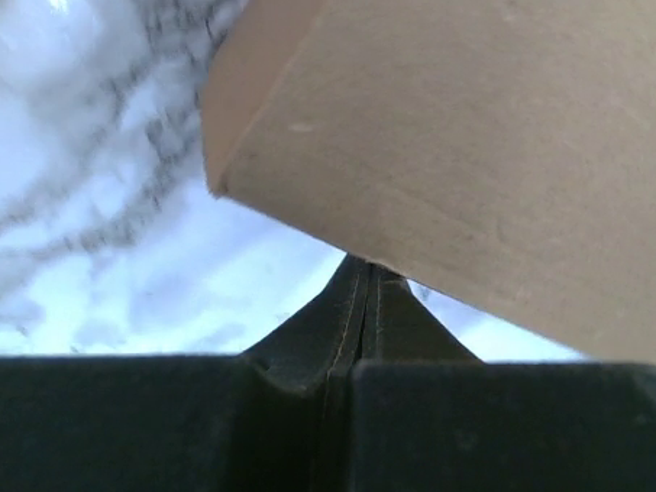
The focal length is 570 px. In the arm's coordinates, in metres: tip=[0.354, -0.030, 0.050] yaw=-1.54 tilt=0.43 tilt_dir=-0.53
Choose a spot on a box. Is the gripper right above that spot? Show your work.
Box: at (549, 81)
Where the gripper would land: (351, 192)
Offset right in the image ≈ 0.028 m
Offset up in the image ≈ 0.055 m
Image right, in the arm's axes = (cos(yaw), sin(yaw)) = (cos(-1.54), sin(-1.54)) = (0.031, -1.000)
Image up, in the arm's axes = (-sin(yaw), cos(yaw)) = (1.000, 0.031)
Move = offset right * image right + offset up * image up = 0.028 * (0.031, -1.000) + 0.055 * (1.000, 0.031) = (0.056, -0.026) m
Goal = tip + move = (0.354, -0.030) + (0.056, -0.026) = (0.410, -0.056) m
Length of the move = sqrt(0.056^2 + (-0.026)^2) = 0.062 m
Lined up (within 0.02 m)? 0.062 >= 0.02, so no
